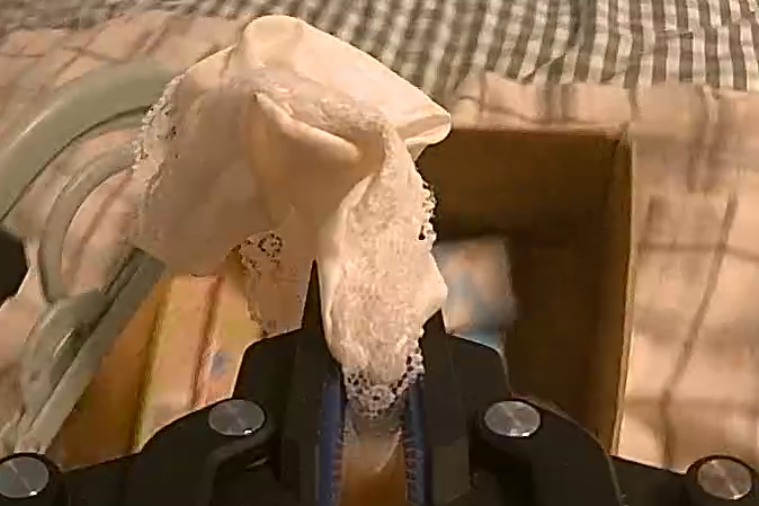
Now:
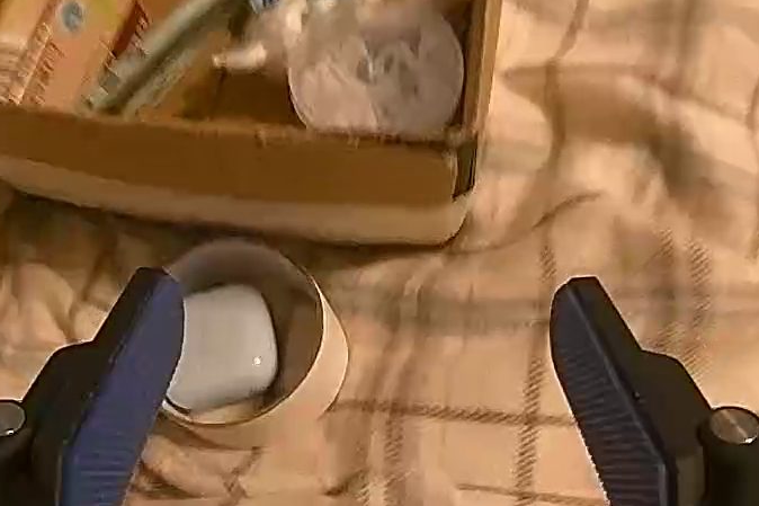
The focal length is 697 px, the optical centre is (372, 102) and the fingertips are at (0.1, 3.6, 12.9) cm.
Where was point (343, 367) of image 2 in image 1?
out of view
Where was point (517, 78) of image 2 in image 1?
[634, 407]
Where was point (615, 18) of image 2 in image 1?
[727, 334]
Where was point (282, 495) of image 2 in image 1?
out of view
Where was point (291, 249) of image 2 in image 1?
out of view
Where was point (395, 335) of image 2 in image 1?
out of view
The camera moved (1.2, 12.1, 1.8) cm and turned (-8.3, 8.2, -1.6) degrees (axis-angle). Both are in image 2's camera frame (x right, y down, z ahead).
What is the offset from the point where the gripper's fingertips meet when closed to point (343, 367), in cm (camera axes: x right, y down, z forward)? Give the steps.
Match in image 1: out of view, so can't triangulate
Estimated depth ≈ 25.5 cm
Right of the camera ≈ -1.1 cm
Down from the camera ≈ 10.2 cm
From the fingertips = (right, down, depth) − fingertips = (-1.1, 10.2, 25.5) − (0.1, 3.6, 12.9) = (-1.2, 6.6, 12.6) cm
If I closed now, would that point be between the fingertips? no
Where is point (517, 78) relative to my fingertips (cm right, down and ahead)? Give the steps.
Match in image 1: (634, 407)
Lens distortion: too large to triangulate
Estimated depth ≈ 32.9 cm
Right of the camera ≈ 7.0 cm
Down from the camera ≈ -1.1 cm
From the fingertips = (right, down, depth) − fingertips = (7.0, -1.1, 32.9) − (0.1, 3.6, 12.9) = (6.9, -4.7, 20.0) cm
If I closed now, would that point be between the fingertips? no
